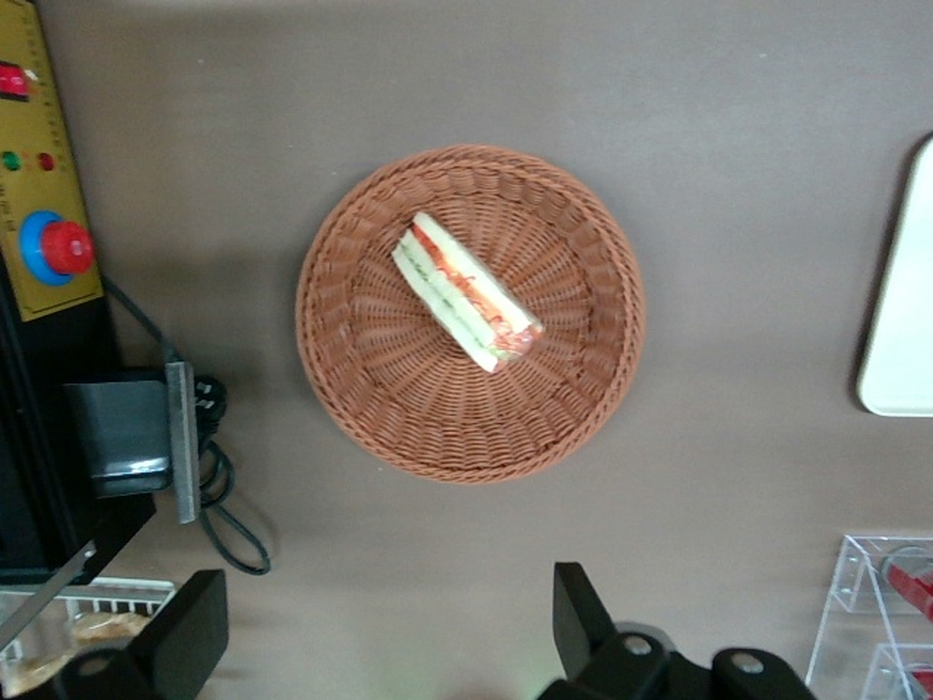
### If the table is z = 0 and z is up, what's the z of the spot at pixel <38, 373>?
Its height is 10 centimeters.

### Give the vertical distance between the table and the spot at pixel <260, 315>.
It's 0 centimeters up.

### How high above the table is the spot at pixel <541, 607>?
Its height is 0 centimeters.

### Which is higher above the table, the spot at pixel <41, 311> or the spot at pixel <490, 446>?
The spot at pixel <41, 311> is higher.

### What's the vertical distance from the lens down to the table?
The camera is at 52 centimeters.

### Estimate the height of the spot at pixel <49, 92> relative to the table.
Its height is 2 centimeters.

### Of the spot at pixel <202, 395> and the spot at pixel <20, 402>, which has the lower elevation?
It's the spot at pixel <202, 395>.

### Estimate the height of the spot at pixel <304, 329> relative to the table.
It's 5 centimeters up.

